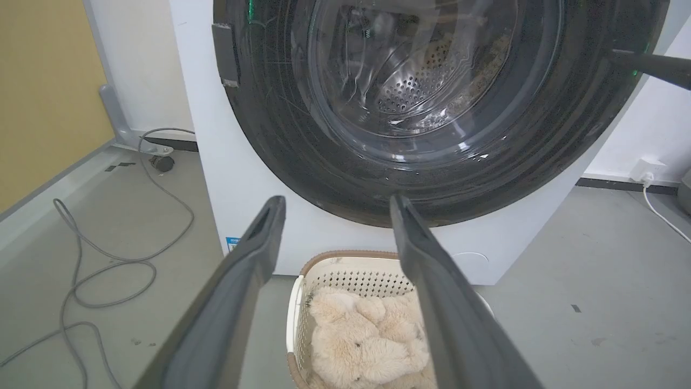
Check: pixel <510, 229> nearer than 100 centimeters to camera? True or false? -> True.
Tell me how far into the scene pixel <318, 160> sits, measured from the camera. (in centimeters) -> 37.4 centimeters.
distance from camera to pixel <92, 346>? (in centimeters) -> 45.5 centimeters.
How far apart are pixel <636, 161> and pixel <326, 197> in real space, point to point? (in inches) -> 53.2 inches.
